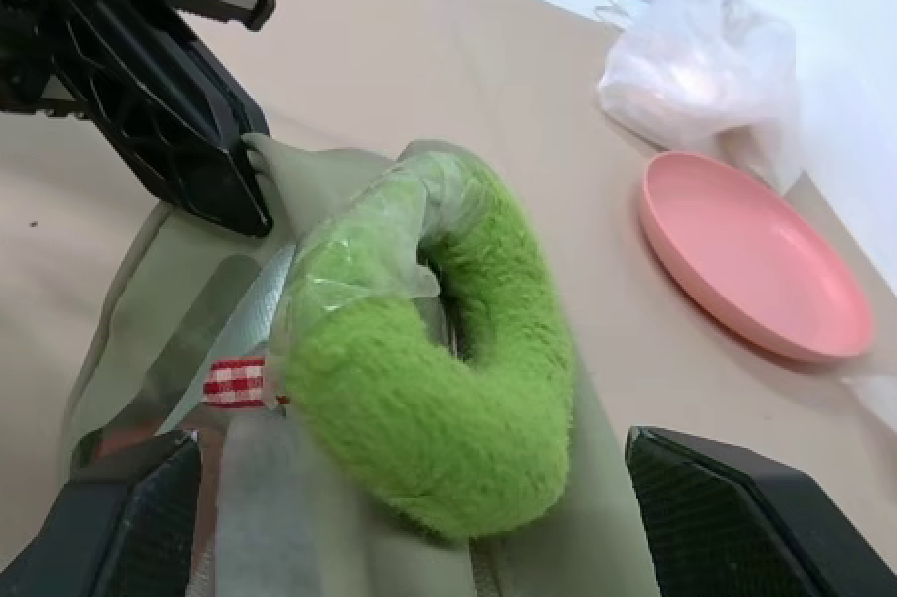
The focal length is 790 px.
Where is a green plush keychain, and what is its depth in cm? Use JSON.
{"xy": [454, 440], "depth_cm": 9.8}
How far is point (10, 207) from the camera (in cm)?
32.3
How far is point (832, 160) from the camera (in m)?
0.665
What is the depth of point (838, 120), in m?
0.661
